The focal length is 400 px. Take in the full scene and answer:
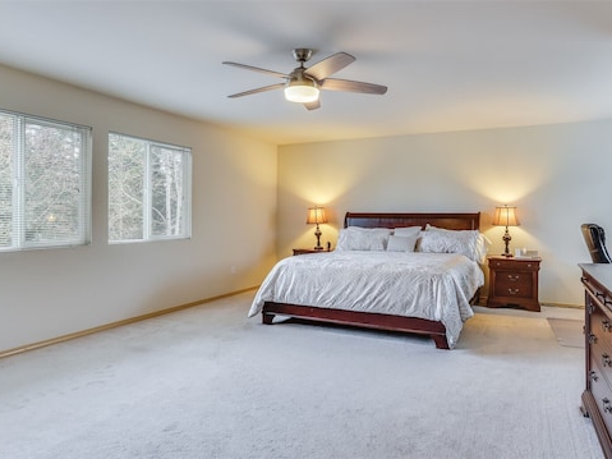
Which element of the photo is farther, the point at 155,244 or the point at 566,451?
the point at 155,244

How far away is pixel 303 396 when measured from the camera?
270 cm

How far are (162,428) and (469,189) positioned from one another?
5.03m

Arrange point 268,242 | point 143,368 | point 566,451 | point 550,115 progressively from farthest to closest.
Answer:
point 268,242, point 550,115, point 143,368, point 566,451

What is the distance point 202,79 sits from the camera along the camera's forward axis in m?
3.91

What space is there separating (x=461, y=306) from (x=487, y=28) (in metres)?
2.41

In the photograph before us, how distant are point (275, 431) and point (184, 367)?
1301 millimetres

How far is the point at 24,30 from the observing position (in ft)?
9.74

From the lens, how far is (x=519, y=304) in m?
5.12

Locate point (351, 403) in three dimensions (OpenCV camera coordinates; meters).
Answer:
(0.30, 1.12, 2.59)

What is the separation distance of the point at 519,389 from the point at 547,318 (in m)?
2.34

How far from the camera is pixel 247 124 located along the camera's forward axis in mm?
5782

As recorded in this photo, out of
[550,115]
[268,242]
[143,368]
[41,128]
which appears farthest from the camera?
[268,242]

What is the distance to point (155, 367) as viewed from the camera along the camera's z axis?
332 centimetres

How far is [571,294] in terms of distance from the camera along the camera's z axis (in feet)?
17.2

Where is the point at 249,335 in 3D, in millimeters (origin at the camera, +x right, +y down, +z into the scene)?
(-565, 1084, 4171)

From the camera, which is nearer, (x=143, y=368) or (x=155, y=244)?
(x=143, y=368)

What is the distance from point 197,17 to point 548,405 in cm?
338

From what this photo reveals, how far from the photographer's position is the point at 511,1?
2.33 meters

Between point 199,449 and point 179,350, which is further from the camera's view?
point 179,350

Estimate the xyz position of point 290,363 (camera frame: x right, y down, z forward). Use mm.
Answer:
(-119, 1106, 3341)

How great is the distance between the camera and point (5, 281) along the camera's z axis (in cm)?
373

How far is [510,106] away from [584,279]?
3.03 meters
